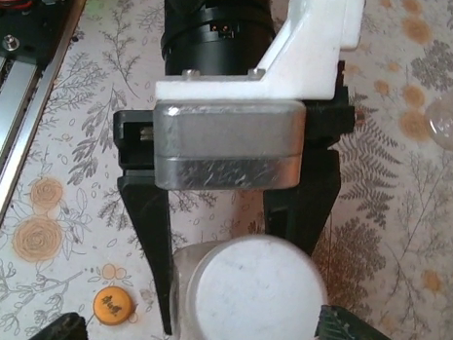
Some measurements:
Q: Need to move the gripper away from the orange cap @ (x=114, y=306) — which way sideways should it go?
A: right
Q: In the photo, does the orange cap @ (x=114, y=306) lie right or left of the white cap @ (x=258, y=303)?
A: left
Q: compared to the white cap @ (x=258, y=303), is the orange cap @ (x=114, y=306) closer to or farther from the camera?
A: farther
